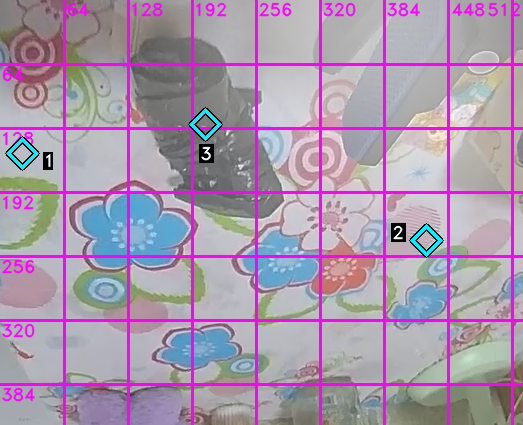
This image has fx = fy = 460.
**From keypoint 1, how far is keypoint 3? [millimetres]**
About 106 mm.

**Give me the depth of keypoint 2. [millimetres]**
About 350 mm.

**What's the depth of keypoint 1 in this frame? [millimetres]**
About 224 mm.

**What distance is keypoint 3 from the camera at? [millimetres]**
About 198 mm.

